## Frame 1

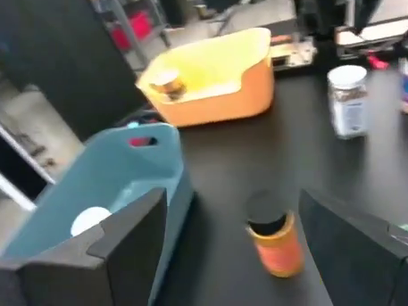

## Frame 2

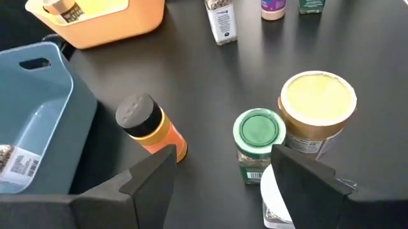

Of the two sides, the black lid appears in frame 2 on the left.
